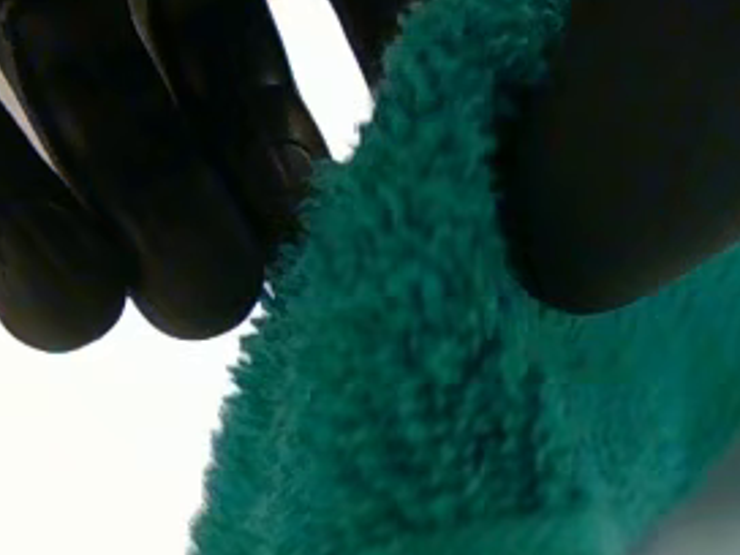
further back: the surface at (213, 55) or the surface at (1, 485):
The surface at (1, 485).
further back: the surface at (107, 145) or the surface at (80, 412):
The surface at (80, 412).
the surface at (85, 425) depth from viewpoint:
416 mm.
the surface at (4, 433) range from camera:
448 mm.
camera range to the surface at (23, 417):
452 mm.
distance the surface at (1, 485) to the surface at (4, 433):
39 mm.
